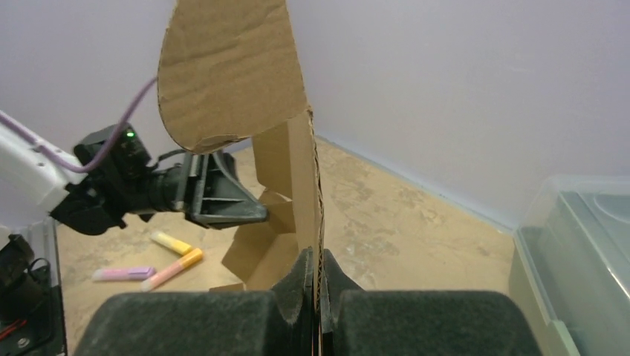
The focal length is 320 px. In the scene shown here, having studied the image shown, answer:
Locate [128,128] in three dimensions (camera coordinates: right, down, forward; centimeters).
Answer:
(-23.1, -6.4, 38.3)

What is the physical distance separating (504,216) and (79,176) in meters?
0.707

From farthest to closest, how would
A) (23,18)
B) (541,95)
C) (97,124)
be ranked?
(97,124) > (23,18) > (541,95)

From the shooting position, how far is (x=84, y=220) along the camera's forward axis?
0.412 meters

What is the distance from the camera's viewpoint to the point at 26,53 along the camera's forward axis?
2.066 ft

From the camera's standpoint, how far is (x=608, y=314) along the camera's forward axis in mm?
274

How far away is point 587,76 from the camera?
44.9 centimetres

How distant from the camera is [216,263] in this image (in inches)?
24.17

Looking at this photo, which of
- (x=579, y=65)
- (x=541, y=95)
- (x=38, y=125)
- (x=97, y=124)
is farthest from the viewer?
(x=97, y=124)

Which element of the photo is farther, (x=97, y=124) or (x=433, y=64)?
(x=97, y=124)

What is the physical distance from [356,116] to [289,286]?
0.819m

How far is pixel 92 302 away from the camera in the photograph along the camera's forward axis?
56.6 centimetres

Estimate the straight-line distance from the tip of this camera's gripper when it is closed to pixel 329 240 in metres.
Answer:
0.496

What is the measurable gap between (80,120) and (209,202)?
56.2 cm

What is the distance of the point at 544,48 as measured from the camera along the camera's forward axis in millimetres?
477

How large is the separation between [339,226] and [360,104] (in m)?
0.349

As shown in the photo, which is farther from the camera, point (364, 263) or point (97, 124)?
point (97, 124)

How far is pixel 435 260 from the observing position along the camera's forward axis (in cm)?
57.1

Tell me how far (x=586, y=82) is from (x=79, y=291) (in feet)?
2.964

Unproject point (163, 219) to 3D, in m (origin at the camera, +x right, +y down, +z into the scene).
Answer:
(-0.365, 0.085, 0.745)

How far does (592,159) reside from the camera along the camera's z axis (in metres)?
0.480

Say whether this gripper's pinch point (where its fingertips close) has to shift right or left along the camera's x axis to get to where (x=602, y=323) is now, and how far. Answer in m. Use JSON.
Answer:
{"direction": "right", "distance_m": 0.249}

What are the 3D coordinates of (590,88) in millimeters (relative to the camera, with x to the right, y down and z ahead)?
(382, -133, 451)

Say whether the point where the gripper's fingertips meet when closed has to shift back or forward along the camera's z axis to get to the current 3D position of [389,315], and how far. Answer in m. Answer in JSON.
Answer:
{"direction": "back", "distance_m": 0.116}

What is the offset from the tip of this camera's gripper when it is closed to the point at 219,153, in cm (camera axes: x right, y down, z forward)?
(-12.6, -6.2, 25.7)

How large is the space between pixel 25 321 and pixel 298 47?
0.877 meters

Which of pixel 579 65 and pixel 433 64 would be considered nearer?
pixel 579 65
